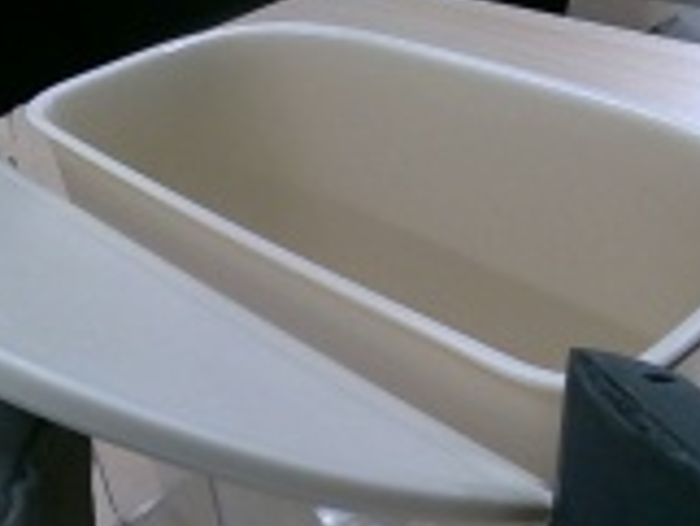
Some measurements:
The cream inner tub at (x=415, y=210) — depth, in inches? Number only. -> 9
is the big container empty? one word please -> yes
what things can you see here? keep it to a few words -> a tub, a pale curved panel, a gripper part, a wooden surface
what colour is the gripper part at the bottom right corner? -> dark grey
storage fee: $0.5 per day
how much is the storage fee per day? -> the storage fee is $0.5 per day.
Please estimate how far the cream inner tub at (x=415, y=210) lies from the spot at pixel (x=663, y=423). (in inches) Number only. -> 6
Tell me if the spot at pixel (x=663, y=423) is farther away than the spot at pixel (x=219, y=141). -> No
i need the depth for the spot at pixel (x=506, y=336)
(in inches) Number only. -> 9
